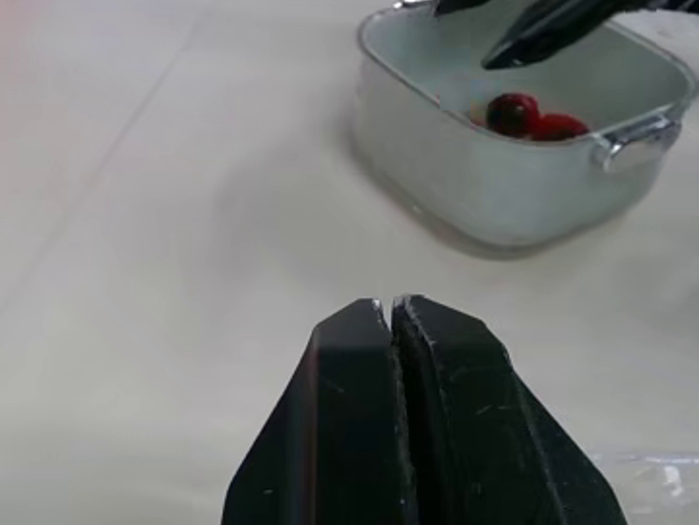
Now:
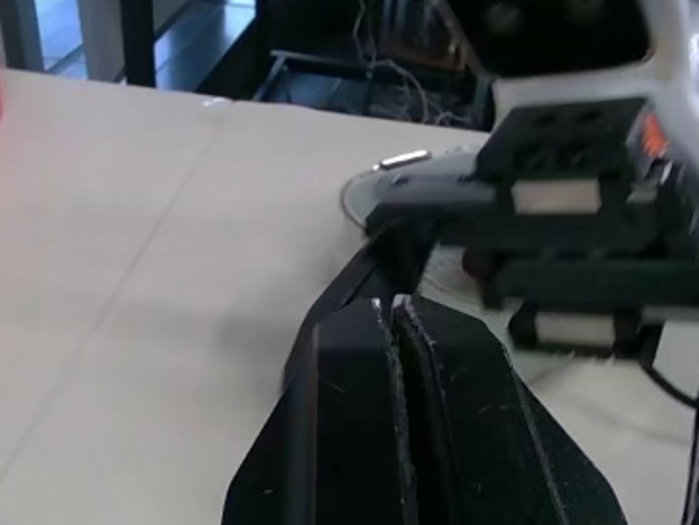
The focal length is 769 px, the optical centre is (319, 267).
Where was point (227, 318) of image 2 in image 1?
[234, 173]
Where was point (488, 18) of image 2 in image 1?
out of view
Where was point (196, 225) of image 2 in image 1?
[203, 80]
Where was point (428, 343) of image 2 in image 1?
on the gripper
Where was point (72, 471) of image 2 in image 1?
[64, 322]
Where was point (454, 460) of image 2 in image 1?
on the gripper
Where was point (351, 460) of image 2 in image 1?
on the gripper
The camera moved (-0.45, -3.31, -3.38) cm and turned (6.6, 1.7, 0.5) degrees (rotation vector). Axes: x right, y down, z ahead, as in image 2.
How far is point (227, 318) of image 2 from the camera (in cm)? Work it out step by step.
Match in image 1: (234, 173)
Lens distortion: small
With the camera's turn undone = (234, 173) rotated by (-6.6, -1.7, -0.5) degrees = (211, 263)
Disparity in y = 263 - 318 = -55 px
Pixels from centre = 263 - 267 = -4 px
Depth = (focal length * move down - pixels from centre * move ahead) / disparity = (769 * (-3.31) - (-4) * (-3.38)) / (-55) = (-2545.39 - 13.52) / (-55) = -2558.91 / (-55) = 46.5 cm
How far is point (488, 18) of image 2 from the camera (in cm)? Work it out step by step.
Match in image 1: out of view, so can't triangulate
Depth by eye: about 16.8 cm
